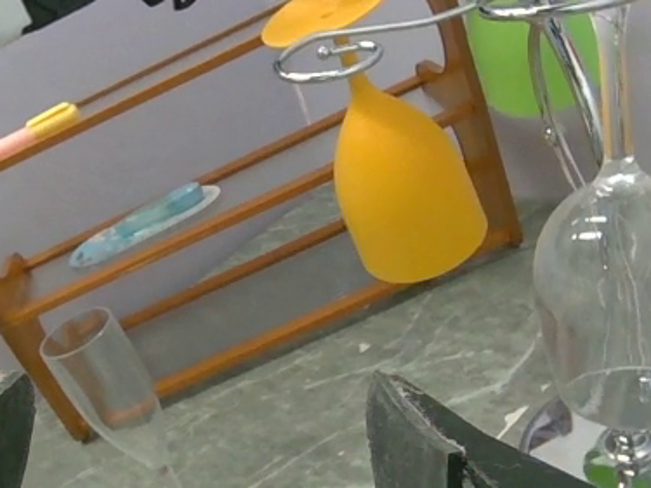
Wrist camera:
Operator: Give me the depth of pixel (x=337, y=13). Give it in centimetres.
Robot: 38.7 centimetres
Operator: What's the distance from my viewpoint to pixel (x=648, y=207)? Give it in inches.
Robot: 11.5 inches
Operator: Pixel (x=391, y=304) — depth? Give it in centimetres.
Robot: 76.1 centimetres
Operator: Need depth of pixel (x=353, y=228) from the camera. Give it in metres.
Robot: 0.470 metres
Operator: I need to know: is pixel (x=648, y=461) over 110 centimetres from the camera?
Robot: no
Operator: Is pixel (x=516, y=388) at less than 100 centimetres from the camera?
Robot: yes
